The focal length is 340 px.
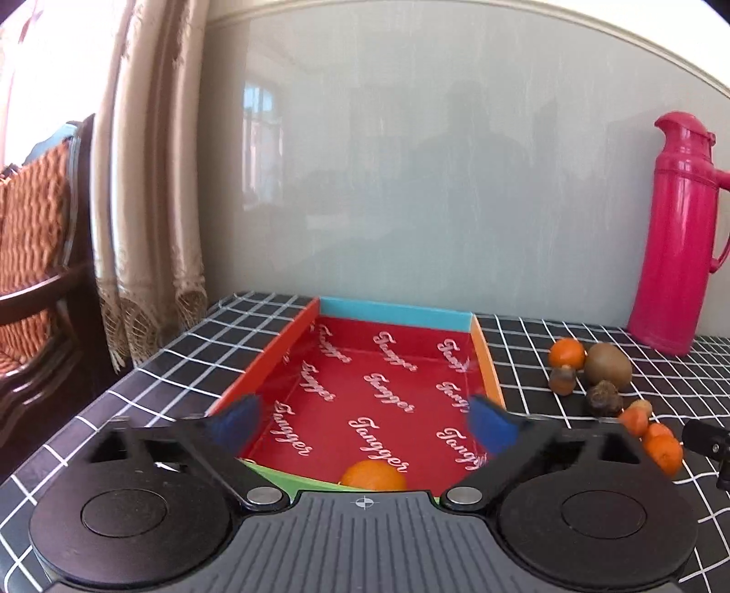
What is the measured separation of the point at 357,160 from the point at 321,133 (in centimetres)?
7.6

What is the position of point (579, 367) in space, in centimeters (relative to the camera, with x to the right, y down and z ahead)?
(23.6, 5.7, 31.6)

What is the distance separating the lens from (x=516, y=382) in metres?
0.326

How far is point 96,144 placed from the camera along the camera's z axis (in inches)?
15.22

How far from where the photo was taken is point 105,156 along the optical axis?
0.398 meters

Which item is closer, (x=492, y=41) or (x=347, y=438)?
(x=347, y=438)

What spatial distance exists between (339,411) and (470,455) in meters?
0.113

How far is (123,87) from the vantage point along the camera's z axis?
35.4 centimetres

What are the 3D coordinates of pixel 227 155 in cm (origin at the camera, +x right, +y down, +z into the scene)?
(-24.7, -29.0, 53.5)

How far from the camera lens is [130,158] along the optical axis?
408 mm

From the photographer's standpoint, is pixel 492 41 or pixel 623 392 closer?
pixel 623 392

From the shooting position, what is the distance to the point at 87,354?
0.526 meters

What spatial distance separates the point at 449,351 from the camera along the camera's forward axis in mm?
356

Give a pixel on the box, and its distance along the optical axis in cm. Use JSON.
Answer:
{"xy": [488, 365], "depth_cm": 24.8}

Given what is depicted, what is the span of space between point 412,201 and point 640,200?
16.12 inches

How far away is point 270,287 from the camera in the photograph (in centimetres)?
60.6

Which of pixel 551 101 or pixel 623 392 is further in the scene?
pixel 551 101

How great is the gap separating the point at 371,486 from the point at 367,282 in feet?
1.406
